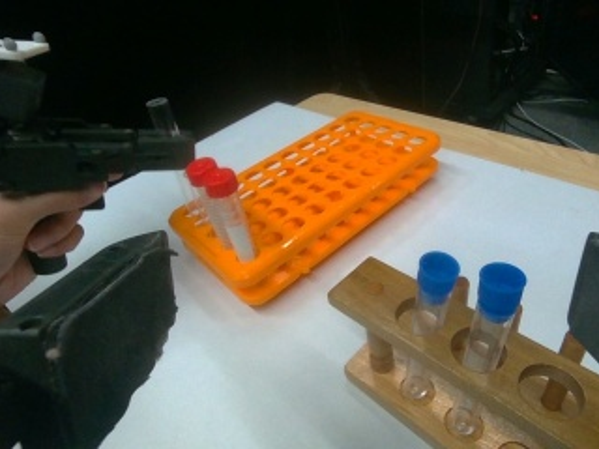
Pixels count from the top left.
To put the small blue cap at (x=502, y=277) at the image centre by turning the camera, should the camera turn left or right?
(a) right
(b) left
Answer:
a
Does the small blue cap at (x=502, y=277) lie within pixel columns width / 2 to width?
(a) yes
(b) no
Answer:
a
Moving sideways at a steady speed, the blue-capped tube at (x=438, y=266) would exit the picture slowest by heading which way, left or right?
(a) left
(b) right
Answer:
a
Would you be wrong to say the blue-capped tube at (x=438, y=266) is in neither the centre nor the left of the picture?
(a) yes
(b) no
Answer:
b
